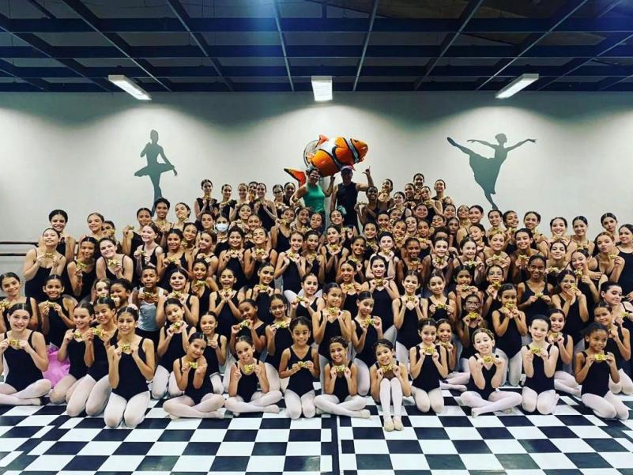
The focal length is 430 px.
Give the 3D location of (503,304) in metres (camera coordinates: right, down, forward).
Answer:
(2.10, 0.76, 4.85)

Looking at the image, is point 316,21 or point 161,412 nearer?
point 161,412

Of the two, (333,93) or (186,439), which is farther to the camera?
(333,93)

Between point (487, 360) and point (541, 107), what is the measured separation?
7.18 meters

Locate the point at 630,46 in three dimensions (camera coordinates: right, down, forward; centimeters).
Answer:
(506, -308, 690)

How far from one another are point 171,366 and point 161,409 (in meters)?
0.45

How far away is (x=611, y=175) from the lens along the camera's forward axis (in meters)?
9.28

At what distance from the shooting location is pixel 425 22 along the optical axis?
5985 mm

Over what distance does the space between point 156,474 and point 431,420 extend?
7.99ft

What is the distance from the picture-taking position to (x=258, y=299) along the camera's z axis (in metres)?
5.06

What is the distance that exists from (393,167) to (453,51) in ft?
9.15

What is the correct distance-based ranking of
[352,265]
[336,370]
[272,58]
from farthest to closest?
1. [272,58]
2. [352,265]
3. [336,370]

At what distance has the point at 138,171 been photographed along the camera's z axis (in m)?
9.45

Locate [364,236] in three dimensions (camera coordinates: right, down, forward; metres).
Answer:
(0.74, -0.01, 6.57)

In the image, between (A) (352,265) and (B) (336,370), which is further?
(A) (352,265)

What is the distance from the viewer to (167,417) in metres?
4.15

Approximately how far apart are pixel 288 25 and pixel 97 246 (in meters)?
3.93

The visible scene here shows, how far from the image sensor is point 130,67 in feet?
28.0

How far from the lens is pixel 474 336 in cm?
433

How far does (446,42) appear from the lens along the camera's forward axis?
6545 millimetres

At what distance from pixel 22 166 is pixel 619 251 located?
1120cm

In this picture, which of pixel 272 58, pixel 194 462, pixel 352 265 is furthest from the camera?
pixel 272 58

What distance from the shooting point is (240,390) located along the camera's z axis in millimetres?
4276
